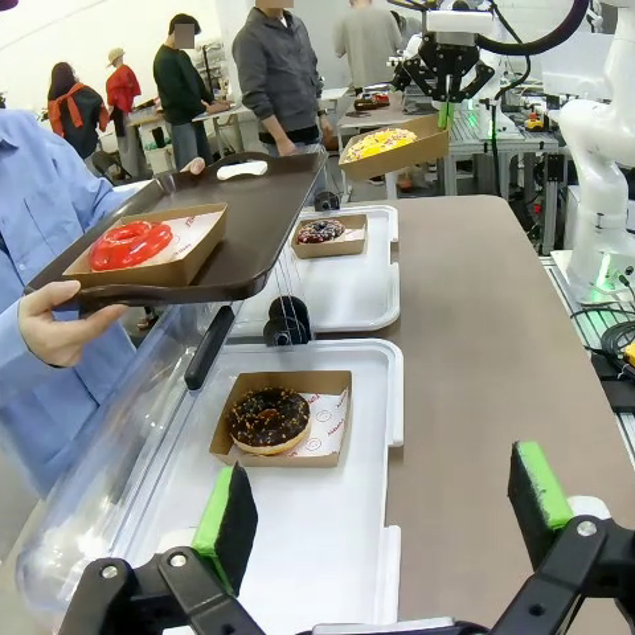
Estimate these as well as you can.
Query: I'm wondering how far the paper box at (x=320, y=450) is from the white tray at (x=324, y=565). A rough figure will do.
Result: 0.14 m.
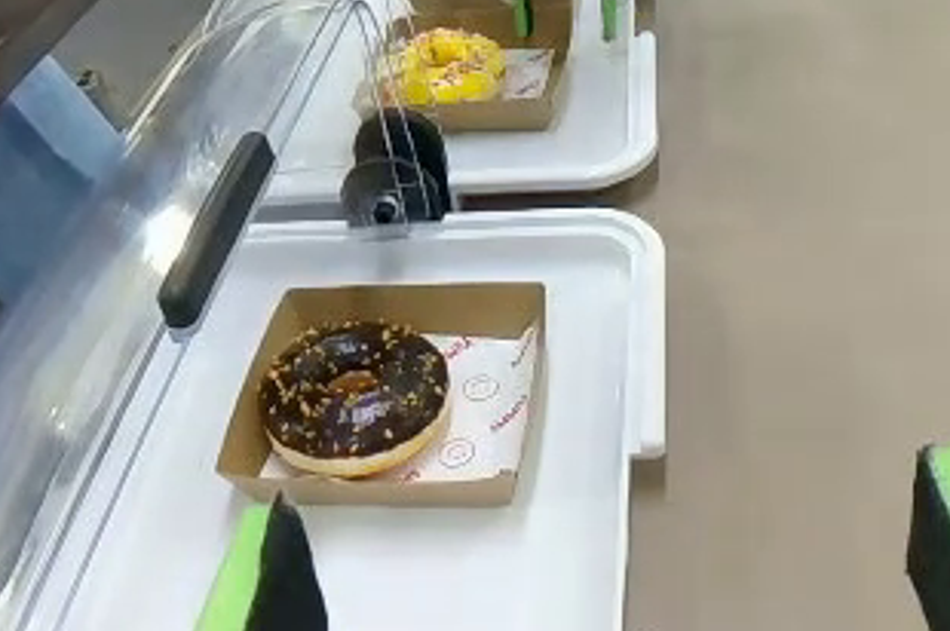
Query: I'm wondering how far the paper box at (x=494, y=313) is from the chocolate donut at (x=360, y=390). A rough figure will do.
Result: 0.09 m.
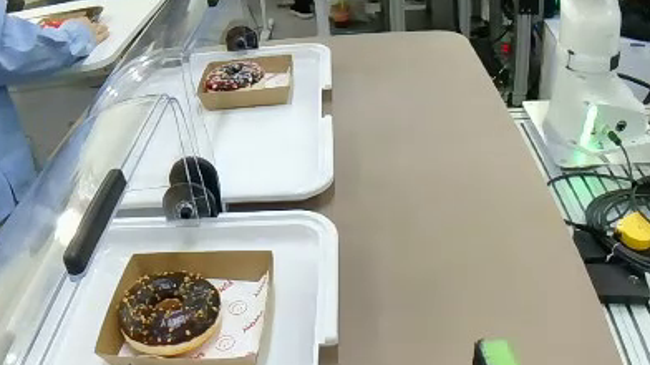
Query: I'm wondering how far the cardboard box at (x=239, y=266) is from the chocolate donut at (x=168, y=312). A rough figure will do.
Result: 0.09 m.
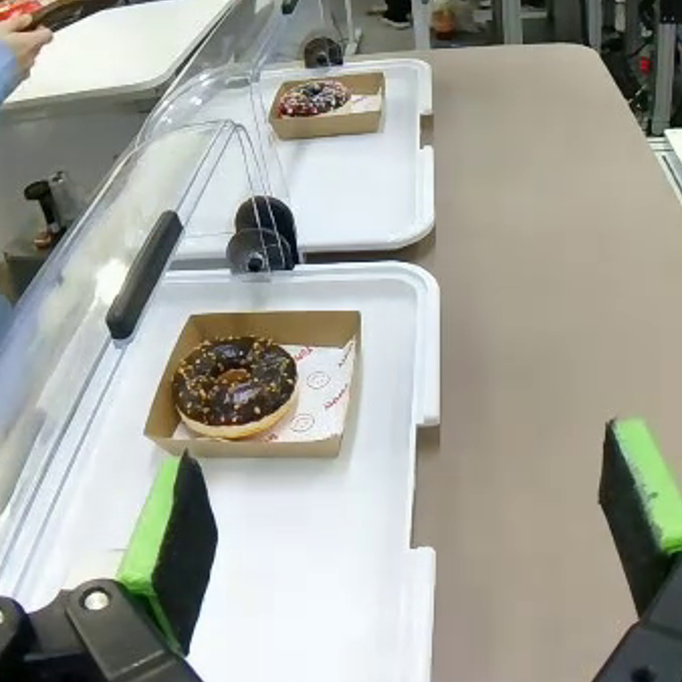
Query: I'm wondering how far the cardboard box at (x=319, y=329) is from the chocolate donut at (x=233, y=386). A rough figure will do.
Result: 0.09 m.
